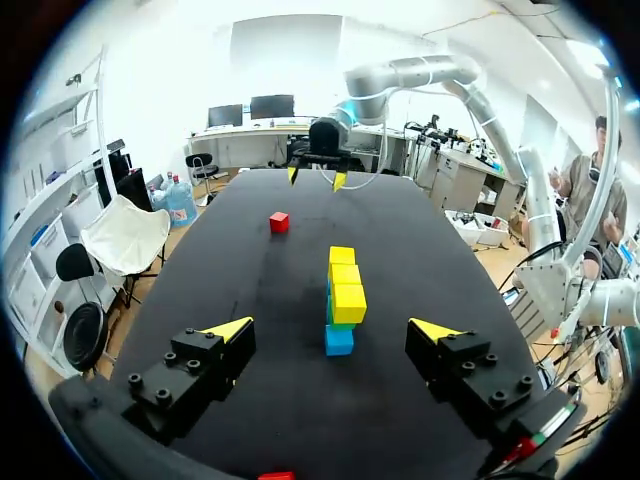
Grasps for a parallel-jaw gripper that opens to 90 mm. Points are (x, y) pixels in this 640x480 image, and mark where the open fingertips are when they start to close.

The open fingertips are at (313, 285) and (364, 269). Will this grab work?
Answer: Yes

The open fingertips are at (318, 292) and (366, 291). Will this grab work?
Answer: Yes

